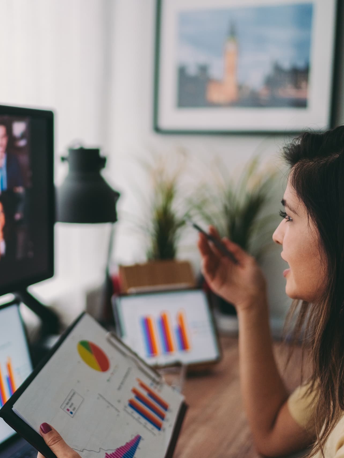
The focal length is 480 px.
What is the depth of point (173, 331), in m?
1.566
